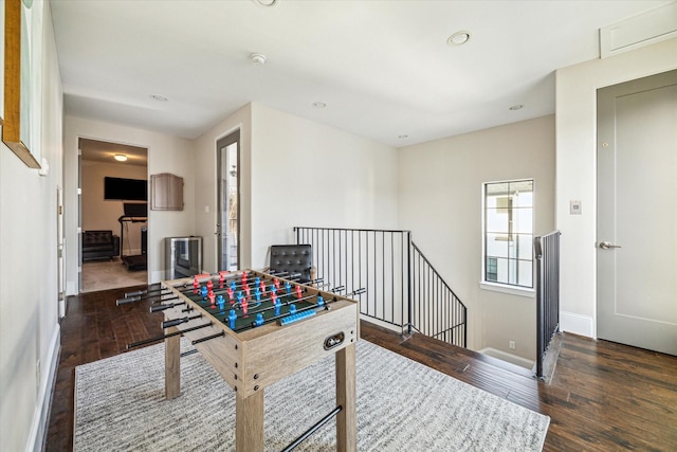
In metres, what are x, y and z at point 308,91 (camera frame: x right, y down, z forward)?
(-0.36, -1.62, 3.29)

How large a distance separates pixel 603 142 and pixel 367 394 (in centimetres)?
305

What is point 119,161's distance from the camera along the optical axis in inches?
296

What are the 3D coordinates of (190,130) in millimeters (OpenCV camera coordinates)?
(-2575, -1661, 4773)

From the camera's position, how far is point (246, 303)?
142 cm

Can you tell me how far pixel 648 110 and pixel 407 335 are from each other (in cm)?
292

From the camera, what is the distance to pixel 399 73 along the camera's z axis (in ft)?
9.45

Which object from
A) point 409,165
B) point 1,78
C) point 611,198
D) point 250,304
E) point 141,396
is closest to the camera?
point 1,78

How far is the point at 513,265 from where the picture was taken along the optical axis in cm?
436

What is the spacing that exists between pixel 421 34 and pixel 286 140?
224 centimetres

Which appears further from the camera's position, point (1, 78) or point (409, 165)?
point (409, 165)

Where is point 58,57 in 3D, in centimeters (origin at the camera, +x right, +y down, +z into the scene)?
(-267, -160, 261)

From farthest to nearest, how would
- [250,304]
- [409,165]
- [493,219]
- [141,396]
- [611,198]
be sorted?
[409,165] > [493,219] > [611,198] > [141,396] > [250,304]

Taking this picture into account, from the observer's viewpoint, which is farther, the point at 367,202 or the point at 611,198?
the point at 367,202

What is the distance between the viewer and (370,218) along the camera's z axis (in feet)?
17.3

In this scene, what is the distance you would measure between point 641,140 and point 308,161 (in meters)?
3.63

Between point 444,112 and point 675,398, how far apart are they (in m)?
3.54

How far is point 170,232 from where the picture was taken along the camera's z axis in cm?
508

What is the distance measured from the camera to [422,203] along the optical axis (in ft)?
17.8

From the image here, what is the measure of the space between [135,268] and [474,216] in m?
6.99

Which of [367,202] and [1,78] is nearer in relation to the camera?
[1,78]

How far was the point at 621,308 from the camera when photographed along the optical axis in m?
2.46

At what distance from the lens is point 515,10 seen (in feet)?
6.57
